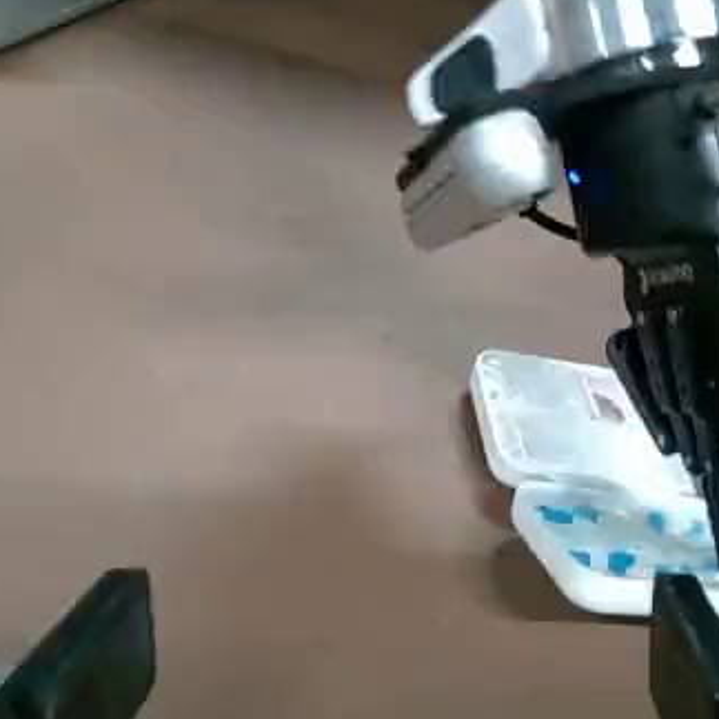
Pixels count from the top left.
**Question:** distance left right from fingers to the box @ <615, 527>? No need to be exact.
**Answer:** It's 0.07 m to the right.

**Question:** How far must the end effector move forward until its tips are level with the box @ <615, 527>? No need to be exact.
**Answer:** I'd say 0.20 m.

